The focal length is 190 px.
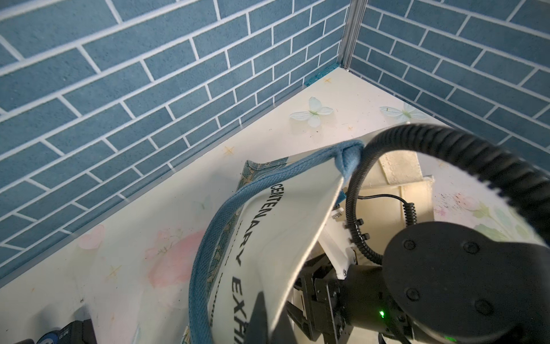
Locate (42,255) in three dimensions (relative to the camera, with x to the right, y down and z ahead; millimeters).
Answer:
(-473, 137, 400)

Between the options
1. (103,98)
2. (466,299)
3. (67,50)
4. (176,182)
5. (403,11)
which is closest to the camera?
(466,299)

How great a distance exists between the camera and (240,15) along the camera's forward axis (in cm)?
37.7

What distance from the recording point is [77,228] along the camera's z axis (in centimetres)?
43.0

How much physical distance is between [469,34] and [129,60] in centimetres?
69.6

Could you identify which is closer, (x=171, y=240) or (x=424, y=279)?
(x=424, y=279)

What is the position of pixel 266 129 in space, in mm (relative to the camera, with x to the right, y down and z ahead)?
(-8, -135, 512)

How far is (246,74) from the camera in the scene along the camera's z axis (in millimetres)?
468

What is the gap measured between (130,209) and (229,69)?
0.364 meters

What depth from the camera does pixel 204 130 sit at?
48.6cm

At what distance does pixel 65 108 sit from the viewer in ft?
0.973

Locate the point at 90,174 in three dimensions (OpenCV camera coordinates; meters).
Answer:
(-0.352, -0.019, 0.379)

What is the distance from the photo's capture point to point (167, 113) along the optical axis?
40.1 cm

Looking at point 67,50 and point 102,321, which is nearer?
point 67,50

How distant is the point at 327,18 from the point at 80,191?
27.81 inches

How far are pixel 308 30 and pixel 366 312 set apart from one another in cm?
59.5

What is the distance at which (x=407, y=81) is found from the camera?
571 mm

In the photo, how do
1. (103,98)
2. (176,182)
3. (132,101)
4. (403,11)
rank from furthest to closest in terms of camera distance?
(403,11), (176,182), (132,101), (103,98)

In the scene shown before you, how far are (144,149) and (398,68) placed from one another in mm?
719

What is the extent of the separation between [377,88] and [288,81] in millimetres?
264

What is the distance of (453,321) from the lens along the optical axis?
0.312 ft

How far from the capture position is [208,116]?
0.470 m
